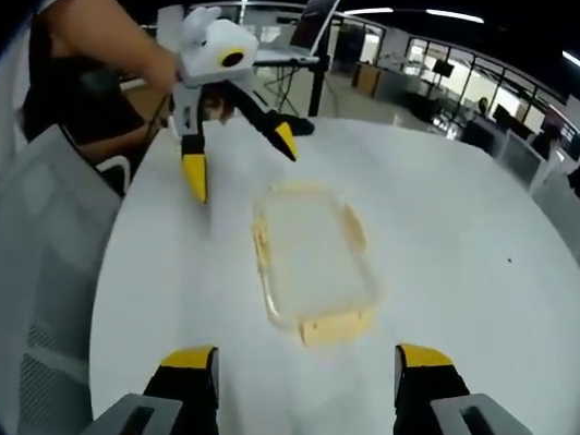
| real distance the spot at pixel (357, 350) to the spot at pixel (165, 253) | 21.1 centimeters |
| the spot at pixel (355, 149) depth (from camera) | 43.3 centimeters |
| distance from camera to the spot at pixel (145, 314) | 16.8 centimeters |
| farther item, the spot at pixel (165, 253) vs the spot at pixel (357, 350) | the spot at pixel (165, 253) |
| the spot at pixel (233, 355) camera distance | 15.5 centimeters |
